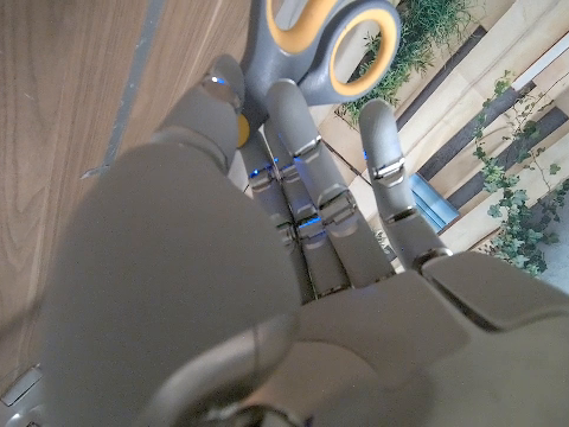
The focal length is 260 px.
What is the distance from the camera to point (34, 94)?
0.785 ft

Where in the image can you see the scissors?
(320,46)

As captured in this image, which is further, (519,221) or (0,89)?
(519,221)

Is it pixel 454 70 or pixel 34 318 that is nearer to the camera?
pixel 454 70

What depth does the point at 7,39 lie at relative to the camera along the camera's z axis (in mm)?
198

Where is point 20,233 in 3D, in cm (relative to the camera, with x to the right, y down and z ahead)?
(-32.7, 2.3, 34.7)

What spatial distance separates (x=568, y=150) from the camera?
16.66 inches

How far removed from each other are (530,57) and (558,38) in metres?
0.035

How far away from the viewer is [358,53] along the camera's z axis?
1.565ft

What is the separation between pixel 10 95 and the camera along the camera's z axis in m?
0.224

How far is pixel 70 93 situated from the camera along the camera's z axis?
0.264m

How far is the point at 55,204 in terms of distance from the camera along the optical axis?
14.23 inches

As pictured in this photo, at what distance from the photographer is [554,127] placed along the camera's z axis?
425 mm

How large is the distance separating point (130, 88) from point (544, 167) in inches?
25.63

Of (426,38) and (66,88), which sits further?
(426,38)

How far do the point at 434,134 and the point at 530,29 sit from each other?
18.0cm

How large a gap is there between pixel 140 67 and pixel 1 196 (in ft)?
0.614

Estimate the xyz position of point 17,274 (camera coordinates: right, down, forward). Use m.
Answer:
(-0.383, 0.081, 0.399)
